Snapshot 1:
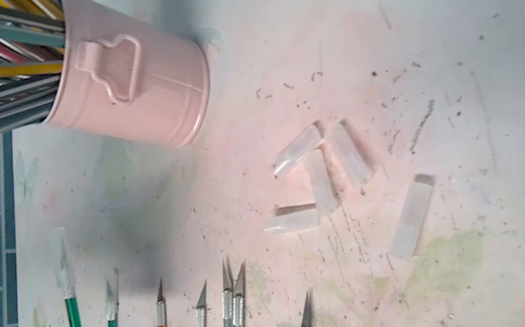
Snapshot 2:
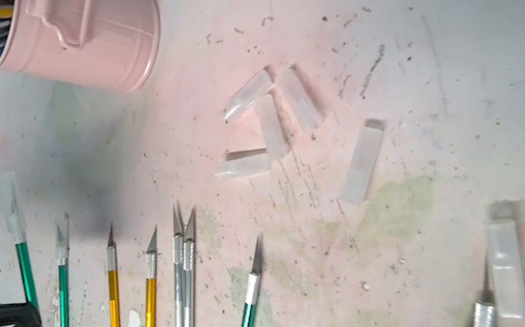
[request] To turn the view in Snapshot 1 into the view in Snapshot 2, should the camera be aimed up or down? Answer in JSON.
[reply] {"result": "down"}
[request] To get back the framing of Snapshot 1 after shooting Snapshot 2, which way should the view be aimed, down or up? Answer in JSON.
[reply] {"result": "up"}
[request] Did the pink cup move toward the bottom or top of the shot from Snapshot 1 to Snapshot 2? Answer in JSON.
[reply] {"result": "top"}
